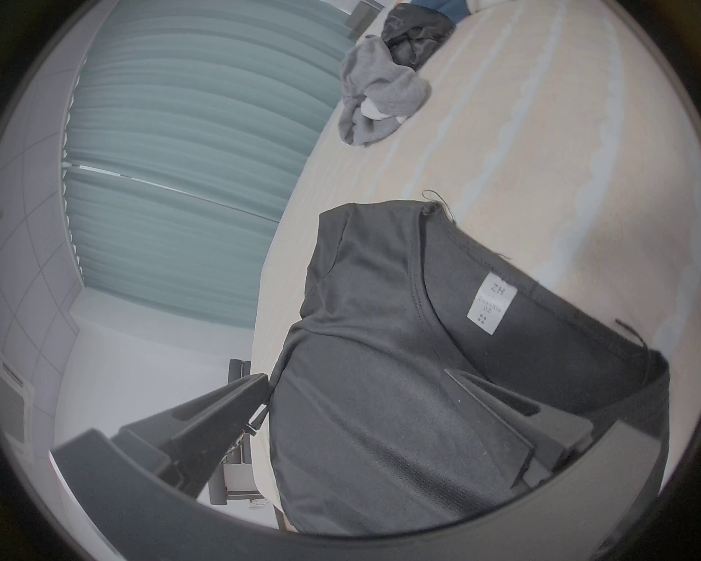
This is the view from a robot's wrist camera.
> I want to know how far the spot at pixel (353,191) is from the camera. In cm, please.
Its depth is about 29.7 centimetres.
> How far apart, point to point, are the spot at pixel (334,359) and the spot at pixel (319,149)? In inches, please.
Straight line: 34.1 inches.
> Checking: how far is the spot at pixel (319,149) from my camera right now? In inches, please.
29.1 inches from the camera.
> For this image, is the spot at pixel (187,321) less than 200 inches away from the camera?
yes
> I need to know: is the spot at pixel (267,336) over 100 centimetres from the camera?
no
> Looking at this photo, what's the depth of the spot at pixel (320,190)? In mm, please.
486 millimetres, roughly.
